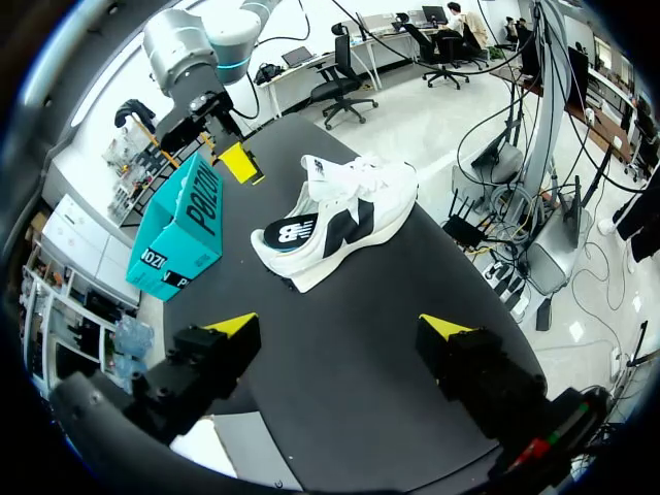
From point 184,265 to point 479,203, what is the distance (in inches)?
46.79

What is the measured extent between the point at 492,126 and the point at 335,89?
157.7 cm

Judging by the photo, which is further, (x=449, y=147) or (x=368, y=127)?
(x=368, y=127)

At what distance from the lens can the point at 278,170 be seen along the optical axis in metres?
0.585

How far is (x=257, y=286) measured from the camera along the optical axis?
395mm

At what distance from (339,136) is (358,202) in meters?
1.974

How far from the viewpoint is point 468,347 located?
0.195 ft

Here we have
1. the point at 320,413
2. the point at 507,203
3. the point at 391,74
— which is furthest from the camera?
the point at 391,74

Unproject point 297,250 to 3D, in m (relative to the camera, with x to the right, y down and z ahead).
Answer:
(-0.051, 0.010, 0.296)

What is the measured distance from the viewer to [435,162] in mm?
1398

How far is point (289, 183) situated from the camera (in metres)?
0.529

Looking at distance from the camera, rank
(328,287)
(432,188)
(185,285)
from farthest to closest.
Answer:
(432,188), (185,285), (328,287)

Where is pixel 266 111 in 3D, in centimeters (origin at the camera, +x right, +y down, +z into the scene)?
(-102.8, -196.7, 273.3)

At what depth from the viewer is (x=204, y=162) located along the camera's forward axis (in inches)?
24.69

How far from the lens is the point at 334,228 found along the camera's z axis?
0.987 feet

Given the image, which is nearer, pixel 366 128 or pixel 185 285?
pixel 185 285

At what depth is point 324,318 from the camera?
316 millimetres

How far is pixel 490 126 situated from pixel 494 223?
128.9 cm

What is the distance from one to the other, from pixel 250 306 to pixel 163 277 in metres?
0.294

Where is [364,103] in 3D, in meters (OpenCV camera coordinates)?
(0.367, -1.722, 2.285)

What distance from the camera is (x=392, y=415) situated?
0.683 feet

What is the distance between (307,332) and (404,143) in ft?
5.718

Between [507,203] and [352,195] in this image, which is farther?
[507,203]
